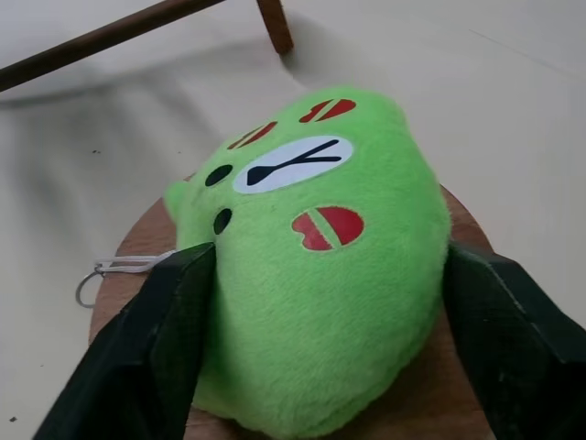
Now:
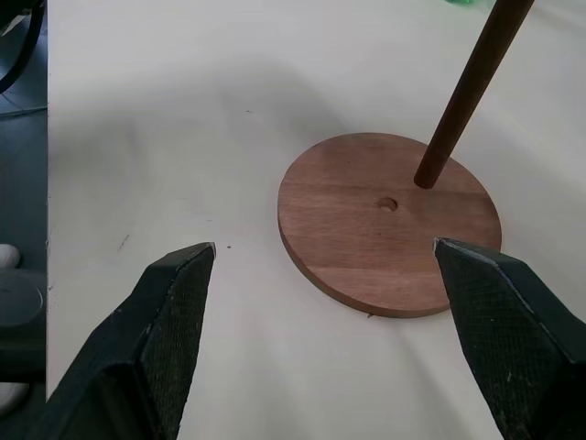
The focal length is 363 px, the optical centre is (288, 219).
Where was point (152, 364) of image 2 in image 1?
on the gripper
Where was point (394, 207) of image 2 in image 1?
hidden
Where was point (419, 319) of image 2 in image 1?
out of view
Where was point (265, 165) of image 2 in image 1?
[114, 238]
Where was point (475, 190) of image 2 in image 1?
[460, 213]
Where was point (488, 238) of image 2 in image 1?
hidden
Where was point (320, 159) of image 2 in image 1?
hidden
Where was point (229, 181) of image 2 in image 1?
[56, 279]
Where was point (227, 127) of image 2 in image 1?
[69, 185]
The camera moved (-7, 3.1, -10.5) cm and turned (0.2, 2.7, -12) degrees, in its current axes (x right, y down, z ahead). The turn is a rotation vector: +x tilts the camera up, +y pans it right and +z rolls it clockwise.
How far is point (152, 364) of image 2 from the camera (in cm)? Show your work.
In image 1: it moves with the camera, so can't triangulate
Depth ≈ 6.1 cm
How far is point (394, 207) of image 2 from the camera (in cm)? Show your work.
In image 1: hidden, so can't triangulate
Depth ≈ 23.4 cm
